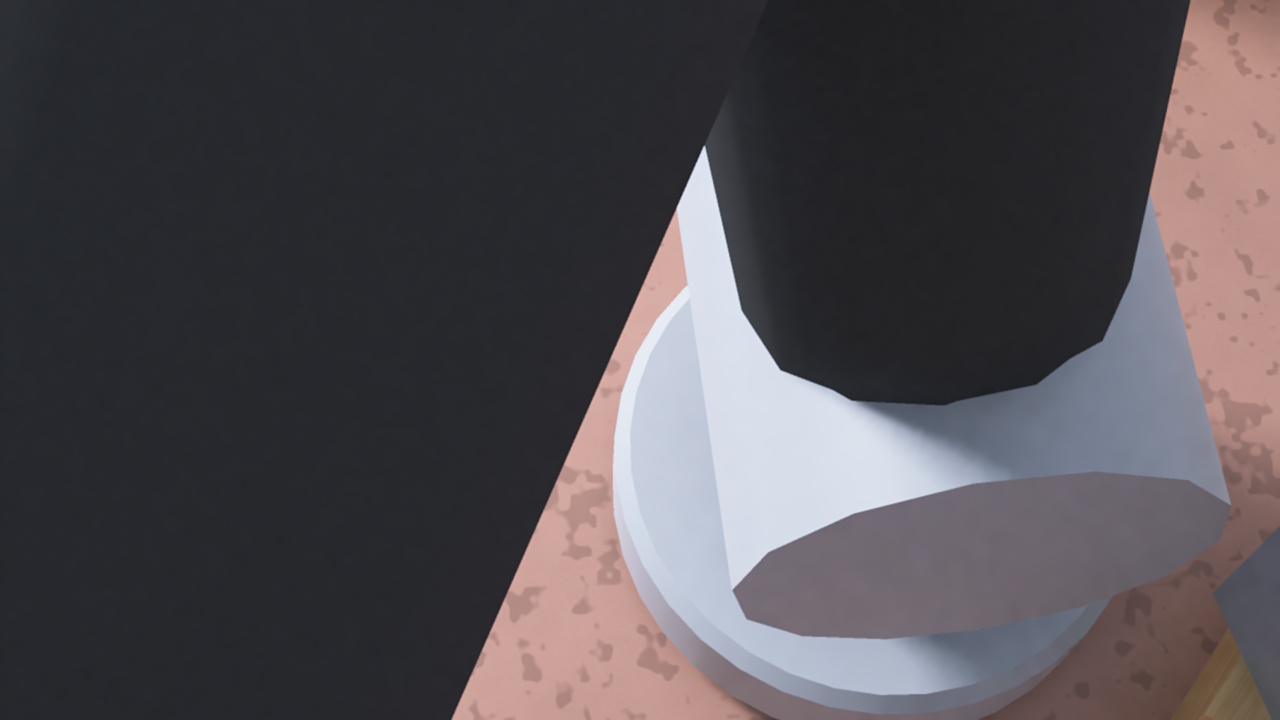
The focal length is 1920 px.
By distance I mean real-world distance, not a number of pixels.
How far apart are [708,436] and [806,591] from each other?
99mm

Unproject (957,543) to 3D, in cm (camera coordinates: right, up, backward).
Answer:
(6.7, -3.9, -40.7)

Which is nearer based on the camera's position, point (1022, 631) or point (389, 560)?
point (389, 560)

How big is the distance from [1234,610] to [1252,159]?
7.25 inches

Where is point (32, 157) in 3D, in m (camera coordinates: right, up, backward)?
(-0.045, 0.015, -0.143)

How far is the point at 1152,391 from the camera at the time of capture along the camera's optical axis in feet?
1.288

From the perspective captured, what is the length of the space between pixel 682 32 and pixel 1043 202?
16.8cm

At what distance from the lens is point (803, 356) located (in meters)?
0.386

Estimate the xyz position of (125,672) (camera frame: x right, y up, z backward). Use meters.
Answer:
(-0.043, -0.026, -0.162)

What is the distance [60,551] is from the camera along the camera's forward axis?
0.513 ft

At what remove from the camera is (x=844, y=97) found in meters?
0.279

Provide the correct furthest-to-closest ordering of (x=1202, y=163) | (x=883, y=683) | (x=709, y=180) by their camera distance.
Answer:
1. (x=1202, y=163)
2. (x=883, y=683)
3. (x=709, y=180)

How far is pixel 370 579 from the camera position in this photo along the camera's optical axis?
167 millimetres

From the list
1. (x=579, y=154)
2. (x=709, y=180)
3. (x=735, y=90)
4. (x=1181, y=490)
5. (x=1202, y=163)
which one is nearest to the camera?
(x=579, y=154)

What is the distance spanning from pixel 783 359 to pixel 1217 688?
0.528 feet

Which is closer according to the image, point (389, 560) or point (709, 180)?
point (389, 560)

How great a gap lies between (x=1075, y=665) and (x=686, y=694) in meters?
0.108

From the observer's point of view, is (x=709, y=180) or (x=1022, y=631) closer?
(x=709, y=180)

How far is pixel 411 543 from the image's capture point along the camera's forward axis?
0.167 meters

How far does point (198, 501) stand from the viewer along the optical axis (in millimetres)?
155

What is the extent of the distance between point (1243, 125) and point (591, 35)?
1.642 ft

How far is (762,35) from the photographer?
27.6 cm

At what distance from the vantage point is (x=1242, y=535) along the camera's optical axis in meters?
0.548
